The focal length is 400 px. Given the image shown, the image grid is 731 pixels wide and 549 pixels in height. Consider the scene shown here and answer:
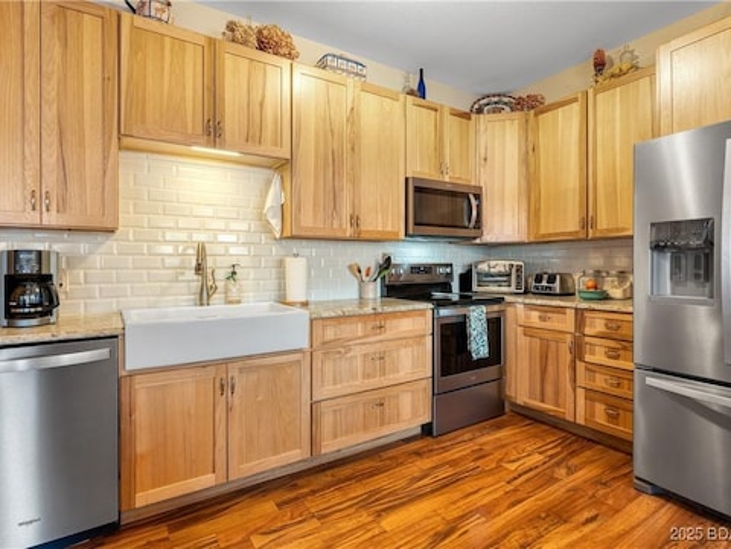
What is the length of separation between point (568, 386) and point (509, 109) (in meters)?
2.31

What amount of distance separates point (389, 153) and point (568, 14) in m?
1.42

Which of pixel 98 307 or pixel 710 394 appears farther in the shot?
pixel 98 307

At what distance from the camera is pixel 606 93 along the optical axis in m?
2.73

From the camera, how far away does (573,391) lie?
266cm

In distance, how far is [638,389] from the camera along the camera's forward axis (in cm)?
205

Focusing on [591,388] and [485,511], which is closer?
[485,511]

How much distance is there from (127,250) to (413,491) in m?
2.03

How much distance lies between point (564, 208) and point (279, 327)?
232 centimetres

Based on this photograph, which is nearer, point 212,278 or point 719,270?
point 719,270

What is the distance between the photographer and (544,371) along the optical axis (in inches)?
112

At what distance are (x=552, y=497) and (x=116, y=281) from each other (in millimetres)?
2567

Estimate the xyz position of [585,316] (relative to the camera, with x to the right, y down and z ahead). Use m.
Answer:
(1.44, 0.27, 2.58)

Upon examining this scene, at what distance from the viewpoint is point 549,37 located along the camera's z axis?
2.80 metres

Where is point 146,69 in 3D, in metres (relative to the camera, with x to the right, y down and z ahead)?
(-1.09, -1.03, 1.98)

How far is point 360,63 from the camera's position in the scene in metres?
2.89

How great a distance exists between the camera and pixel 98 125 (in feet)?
6.17

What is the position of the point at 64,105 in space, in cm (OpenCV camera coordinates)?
(-137, -77, 180)

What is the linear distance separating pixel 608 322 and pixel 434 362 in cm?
111

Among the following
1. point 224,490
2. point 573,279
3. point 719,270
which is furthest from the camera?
point 573,279

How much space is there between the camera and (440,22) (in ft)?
8.55

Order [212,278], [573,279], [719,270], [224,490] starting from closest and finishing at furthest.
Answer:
[719,270], [224,490], [212,278], [573,279]

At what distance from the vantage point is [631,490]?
206cm
